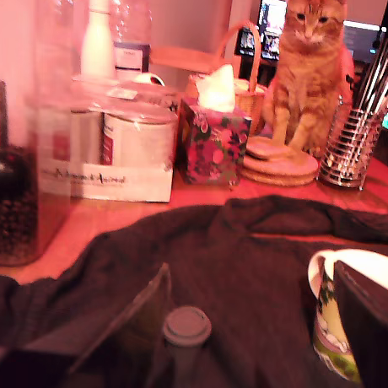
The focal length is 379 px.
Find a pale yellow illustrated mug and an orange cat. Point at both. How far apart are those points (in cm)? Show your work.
Pale yellow illustrated mug: pixel (331, 320), depth: about 30.6 cm
Orange cat: pixel (308, 60), depth: about 76.3 cm
Difference in the image plane: about 37.0 cm
Depth difference = 76.3 - 30.6 = 45.7 cm
Straight-line distance = sqrt(difference in the image plane^2 + depth difference^2) = sqrt(37.0^2 + 45.7^2) = 58.8 cm
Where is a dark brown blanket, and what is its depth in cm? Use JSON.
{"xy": [240, 263], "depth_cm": 43.4}
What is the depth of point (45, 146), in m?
0.390
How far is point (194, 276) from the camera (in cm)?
39.8
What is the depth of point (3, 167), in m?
0.346
